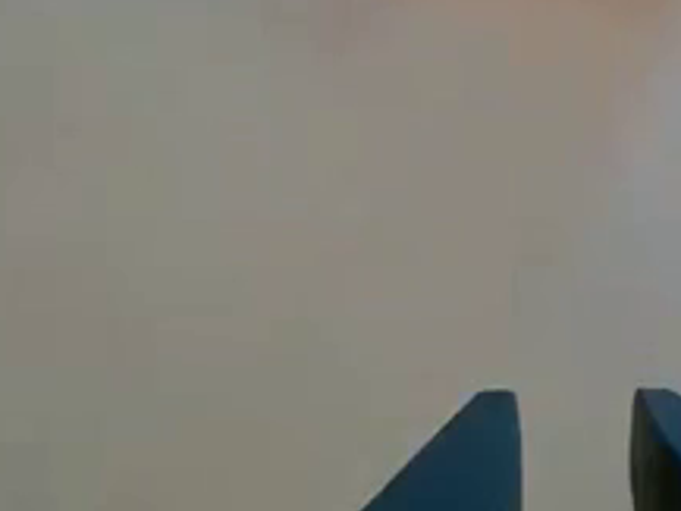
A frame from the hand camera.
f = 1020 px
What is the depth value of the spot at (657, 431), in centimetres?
Around 9.2 cm.
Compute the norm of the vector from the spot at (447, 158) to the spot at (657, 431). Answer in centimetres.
Best guess: 13.7 cm.
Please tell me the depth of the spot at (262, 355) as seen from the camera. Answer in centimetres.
Looks like 19.7 cm.
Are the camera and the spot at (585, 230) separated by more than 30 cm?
no
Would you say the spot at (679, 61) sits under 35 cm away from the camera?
yes
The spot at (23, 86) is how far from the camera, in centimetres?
The spot at (23, 86) sits about 24.1 cm away.
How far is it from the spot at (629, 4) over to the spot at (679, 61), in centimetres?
About 2.2 cm, straight-line.
